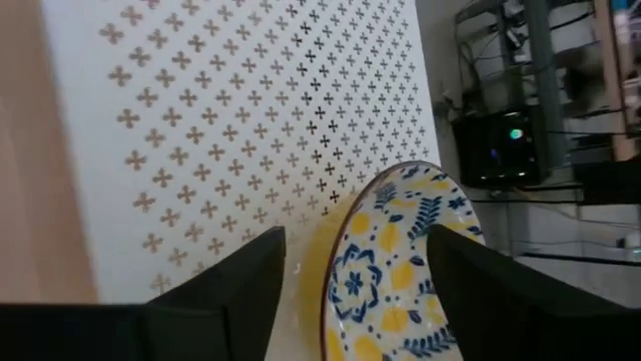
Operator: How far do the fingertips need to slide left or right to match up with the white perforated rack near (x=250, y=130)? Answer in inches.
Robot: Approximately 2 in to the left.
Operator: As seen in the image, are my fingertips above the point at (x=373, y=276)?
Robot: Yes.
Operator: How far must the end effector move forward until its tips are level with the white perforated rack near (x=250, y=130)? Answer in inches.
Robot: 3 in or so.
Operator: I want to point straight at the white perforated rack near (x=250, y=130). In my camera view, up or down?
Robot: Move up in the image.
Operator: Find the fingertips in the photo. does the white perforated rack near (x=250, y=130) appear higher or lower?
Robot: In the photo, the white perforated rack near (x=250, y=130) appears higher than the fingertips.
